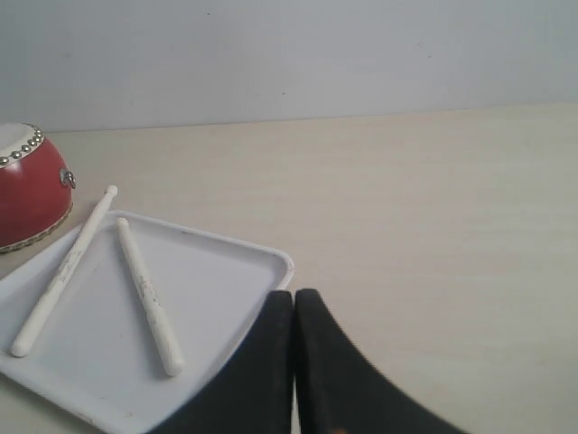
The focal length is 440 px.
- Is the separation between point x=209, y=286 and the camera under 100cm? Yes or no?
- yes
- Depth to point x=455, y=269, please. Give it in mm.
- 384mm
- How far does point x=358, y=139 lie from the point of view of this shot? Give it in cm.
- 61.7cm
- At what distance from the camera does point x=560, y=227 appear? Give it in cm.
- 42.0cm
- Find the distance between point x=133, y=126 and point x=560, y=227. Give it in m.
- 0.627m
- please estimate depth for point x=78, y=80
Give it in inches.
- 28.0in
